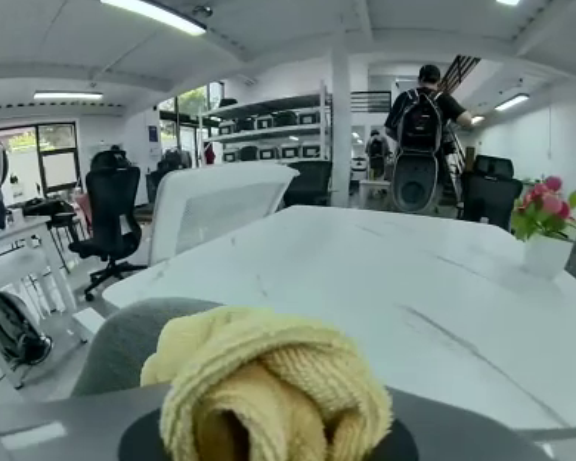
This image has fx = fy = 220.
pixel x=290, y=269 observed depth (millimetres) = 299
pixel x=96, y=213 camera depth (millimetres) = 1336
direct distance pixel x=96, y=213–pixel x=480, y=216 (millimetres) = 3051
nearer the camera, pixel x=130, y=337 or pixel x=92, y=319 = pixel x=130, y=337
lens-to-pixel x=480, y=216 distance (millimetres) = 1581
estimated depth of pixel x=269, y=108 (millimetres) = 3112
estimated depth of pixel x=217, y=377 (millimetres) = 61
